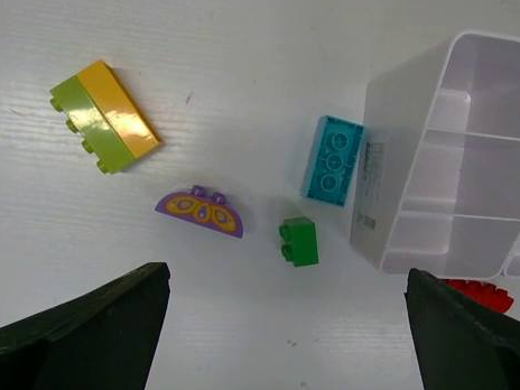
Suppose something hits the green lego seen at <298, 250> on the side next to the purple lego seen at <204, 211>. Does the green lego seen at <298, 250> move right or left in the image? Right.
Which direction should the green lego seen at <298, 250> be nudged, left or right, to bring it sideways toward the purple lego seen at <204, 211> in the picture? Left.
